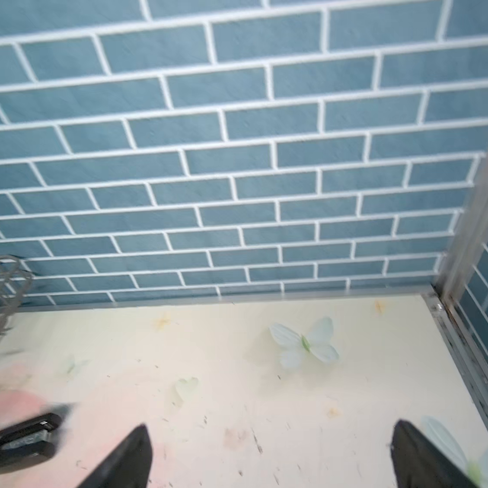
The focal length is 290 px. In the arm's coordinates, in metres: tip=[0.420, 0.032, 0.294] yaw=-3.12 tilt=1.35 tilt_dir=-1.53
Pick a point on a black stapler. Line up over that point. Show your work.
Black stapler: at (17, 447)
Where the gripper would land: below the picture
Offset right in the picture ≈ -0.330 m
Offset up in the picture ≈ 0.105 m
Picture right, in the arm's axes = (cos(yaw), sin(yaw)) = (cos(-3.12), sin(-3.12)) = (-1.000, -0.022)
Picture up, in the arm's axes = (-sin(yaw), cos(yaw)) = (0.022, -1.000)
Move = offset right * picture right + offset up * picture up = -0.330 * (-1.000, -0.022) + 0.105 * (0.022, -1.000) = (0.332, -0.098) m
Target = tip + move = (0.420, 0.032) + (0.332, -0.098) = (0.752, -0.066) m
Length of the move = sqrt(0.332^2 + (-0.098)^2) = 0.346 m
Lined up before moving (within 0.02 m)? 0.346 >= 0.02, so no
